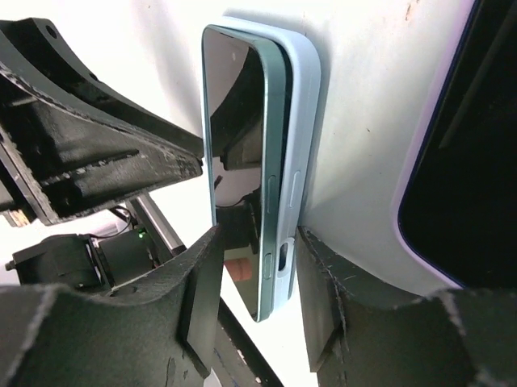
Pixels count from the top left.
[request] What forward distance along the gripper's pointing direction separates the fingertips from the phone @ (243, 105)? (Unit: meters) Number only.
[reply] 0.026
